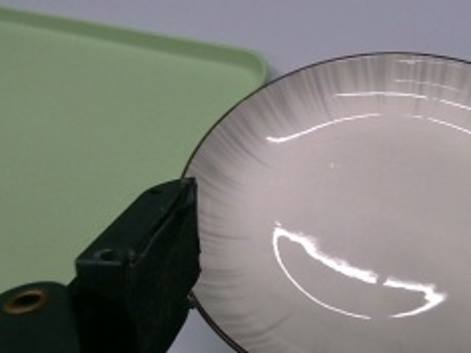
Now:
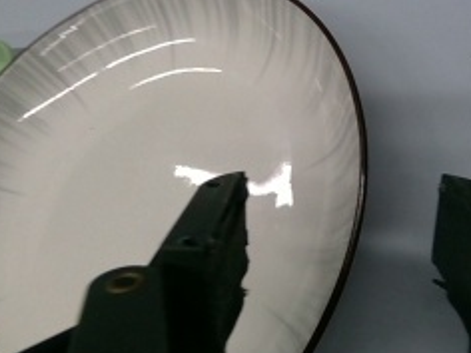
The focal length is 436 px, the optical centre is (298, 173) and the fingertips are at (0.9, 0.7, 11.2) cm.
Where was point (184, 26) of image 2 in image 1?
[435, 90]
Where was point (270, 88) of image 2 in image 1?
out of view
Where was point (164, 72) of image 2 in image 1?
[404, 114]
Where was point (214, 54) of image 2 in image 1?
[454, 116]
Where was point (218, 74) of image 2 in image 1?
[454, 130]
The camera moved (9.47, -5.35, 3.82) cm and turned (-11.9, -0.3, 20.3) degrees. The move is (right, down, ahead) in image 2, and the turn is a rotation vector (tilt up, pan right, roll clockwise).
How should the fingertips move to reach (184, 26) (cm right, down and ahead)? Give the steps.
Same point in image 1: (435, 90)
Lens distortion: small
With the camera's turn undone = (435, 90) rotated by (11.9, 0.3, -20.3) degrees = (391, -55)
Shift in x = 391 - 184 = 207 px
Pixels from centre = 391 - 298 = 93 px
Depth = (focal length × move right - pixels from centre × move ahead) / shift = (436 × 9.47 - 93 × 3.82) / 207 = (4128.92 - 355.26) / 207 = 3773.66 / 207 = 18.2 cm
Right of the camera = (x - centre x) × depth / focal length = (184 - 298) × 18.2 / 436 = -4.8 cm
Down from the camera = (y - centre y) × depth / focal length = (26 - 173) × 18.2 / 436 = -6.1 cm
From the fingertips = (right, down, depth) - fingertips = (-4.8, -6.1, 18.2) - (0.9, 0.7, 11.2) = (-5.7, -6.8, 7.0) cm
Between the fingers? no
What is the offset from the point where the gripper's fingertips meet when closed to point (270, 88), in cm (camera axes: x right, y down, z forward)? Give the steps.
Same point in image 1: out of view, so can't triangulate
Depth ≈ 16.5 cm
Right of the camera = (x - centre x) × depth / focal length = (270 - 298) × 16.5 / 436 = -1.1 cm
Down from the camera = (y - centre y) × depth / focal length = (88 - 173) × 16.5 / 436 = -3.2 cm
From the fingertips = (right, down, depth) - fingertips = (-1.1, -3.2, 16.5) - (0.9, 0.7, 11.2) = (-2.0, -3.9, 5.3) cm
Between the fingers? no
